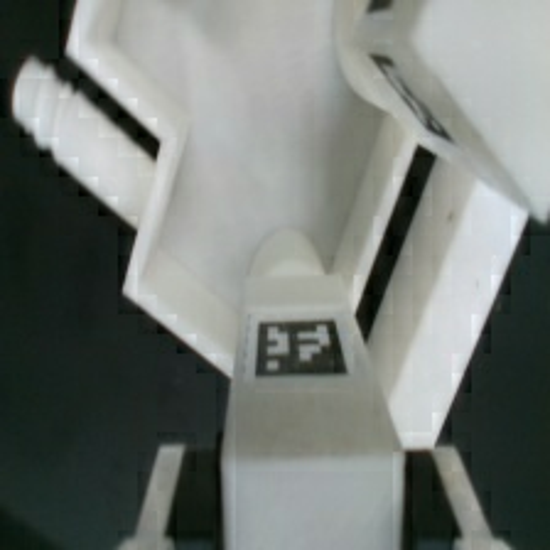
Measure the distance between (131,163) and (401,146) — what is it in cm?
9.0

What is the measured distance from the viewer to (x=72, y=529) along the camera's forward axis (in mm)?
174

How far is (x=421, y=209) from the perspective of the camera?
152 millimetres

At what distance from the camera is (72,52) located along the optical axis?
0.12 meters

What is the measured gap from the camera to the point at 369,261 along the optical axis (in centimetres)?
13.1

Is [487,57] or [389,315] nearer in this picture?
[487,57]

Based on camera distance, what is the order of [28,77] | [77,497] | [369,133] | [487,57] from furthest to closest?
[77,497]
[369,133]
[28,77]
[487,57]

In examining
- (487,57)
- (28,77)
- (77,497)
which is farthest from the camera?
(77,497)

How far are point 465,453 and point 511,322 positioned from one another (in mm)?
39

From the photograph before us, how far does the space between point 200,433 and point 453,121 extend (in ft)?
0.43

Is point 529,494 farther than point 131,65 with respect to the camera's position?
Yes

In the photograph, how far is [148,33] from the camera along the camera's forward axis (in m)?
0.14

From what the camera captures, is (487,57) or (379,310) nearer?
(487,57)

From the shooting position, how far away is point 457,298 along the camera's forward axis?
5.29 inches

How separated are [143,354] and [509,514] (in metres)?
0.17

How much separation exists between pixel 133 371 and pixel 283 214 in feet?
0.24

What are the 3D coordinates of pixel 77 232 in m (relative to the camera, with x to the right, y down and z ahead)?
(-0.079, -0.008, 0.152)

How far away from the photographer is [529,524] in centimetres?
18.7

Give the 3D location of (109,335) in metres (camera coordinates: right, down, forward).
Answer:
(-0.070, 0.015, 0.160)

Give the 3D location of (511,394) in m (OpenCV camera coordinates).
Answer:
(0.104, 0.031, 0.174)

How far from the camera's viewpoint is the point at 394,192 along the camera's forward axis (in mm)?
127

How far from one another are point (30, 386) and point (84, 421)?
0.075 ft

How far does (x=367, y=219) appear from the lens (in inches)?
5.38
